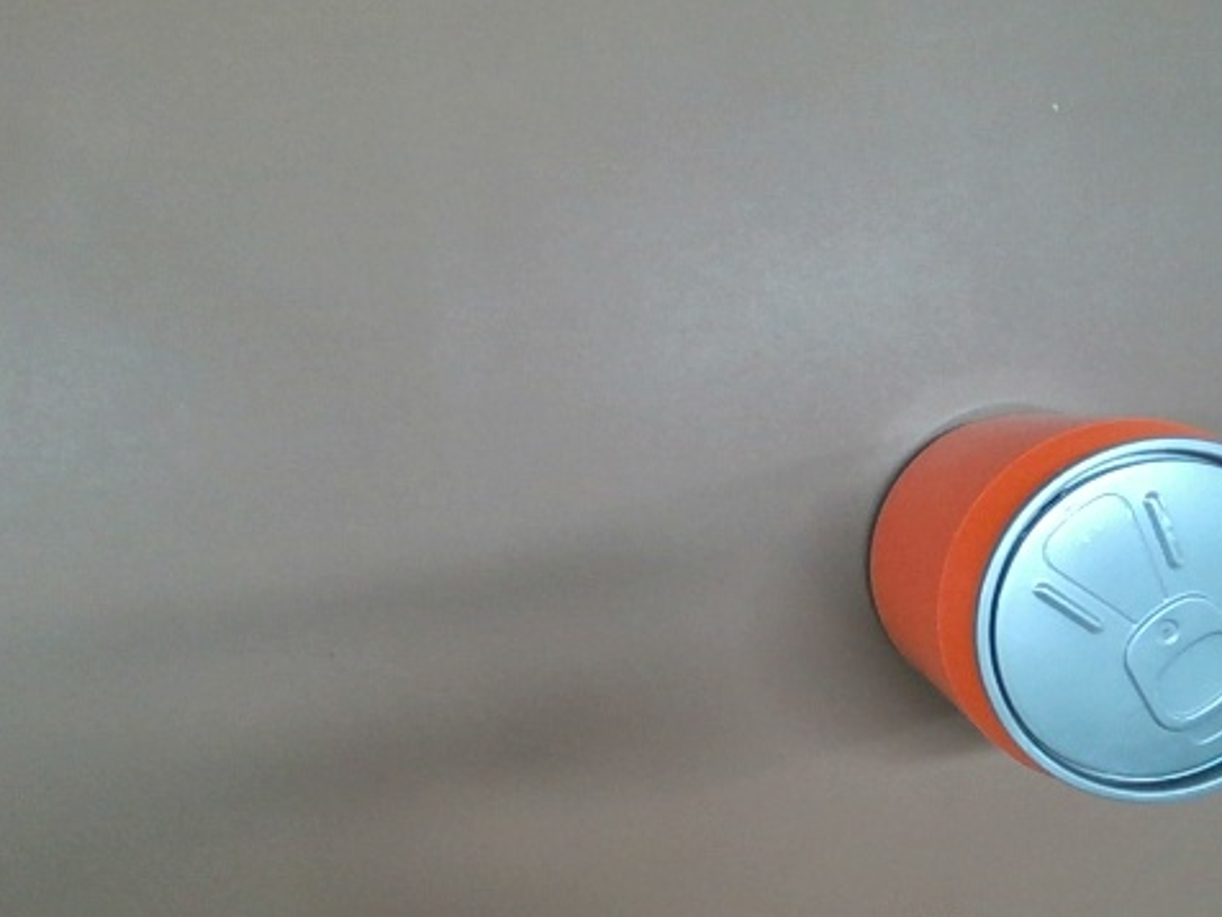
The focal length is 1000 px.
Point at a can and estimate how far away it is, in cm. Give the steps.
Position in the image: (1120, 592)
Edges: (1022, 761), (1189, 428)
Apparent size = √((1189 − 1022)² + (761 − 428)²) = 373 px
Real size ≈ 16.2 cm
Depth = focal length × real size ÷ apparent size = 1000 × 16.2 ÷ 373 = 43.4 cm
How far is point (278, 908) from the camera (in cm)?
67.5
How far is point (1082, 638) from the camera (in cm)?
43.8
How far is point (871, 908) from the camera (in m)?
0.676
